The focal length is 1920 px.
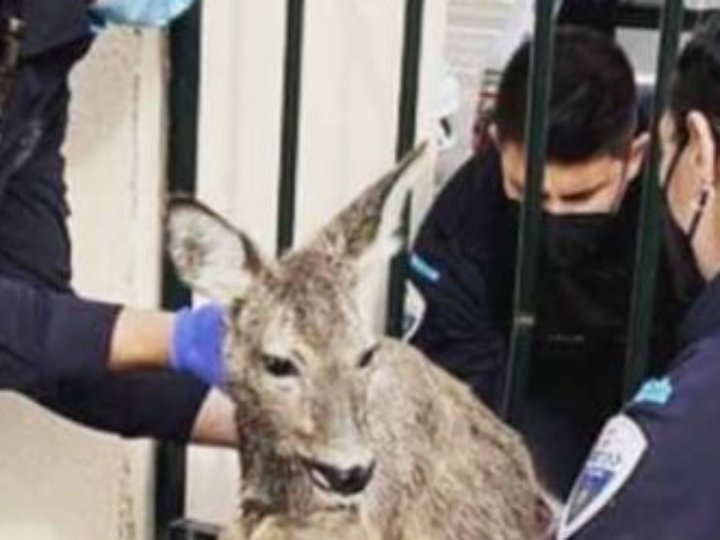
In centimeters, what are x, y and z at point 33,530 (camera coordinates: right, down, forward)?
(-44, 36, 259)

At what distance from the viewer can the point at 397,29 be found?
296 cm

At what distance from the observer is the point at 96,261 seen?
2459 millimetres

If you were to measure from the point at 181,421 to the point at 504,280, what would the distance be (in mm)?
633

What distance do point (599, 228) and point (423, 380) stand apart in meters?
0.67

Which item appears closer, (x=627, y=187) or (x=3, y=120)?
(x=3, y=120)

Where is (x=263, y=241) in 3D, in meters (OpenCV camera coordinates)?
(-0.14, -0.04, 2.71)

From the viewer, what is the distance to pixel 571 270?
9.11 feet

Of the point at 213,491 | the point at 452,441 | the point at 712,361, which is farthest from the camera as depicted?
the point at 213,491

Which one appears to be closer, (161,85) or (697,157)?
(697,157)

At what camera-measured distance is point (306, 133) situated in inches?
108

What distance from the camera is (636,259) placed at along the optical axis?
2.57 meters

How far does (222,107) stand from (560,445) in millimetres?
651

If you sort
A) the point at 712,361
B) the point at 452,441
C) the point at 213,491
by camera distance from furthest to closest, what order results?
the point at 213,491 → the point at 452,441 → the point at 712,361

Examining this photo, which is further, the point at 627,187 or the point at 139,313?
the point at 627,187

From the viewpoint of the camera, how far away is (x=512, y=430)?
2431mm

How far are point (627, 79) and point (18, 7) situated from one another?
1.16m

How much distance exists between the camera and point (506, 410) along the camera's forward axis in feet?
8.28

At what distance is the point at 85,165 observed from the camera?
2.43 meters

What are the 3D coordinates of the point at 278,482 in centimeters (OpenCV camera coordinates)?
(-9, 23, 208)

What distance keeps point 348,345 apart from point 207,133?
0.64 m

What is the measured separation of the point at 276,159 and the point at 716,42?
0.88m

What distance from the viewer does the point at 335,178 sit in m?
2.84
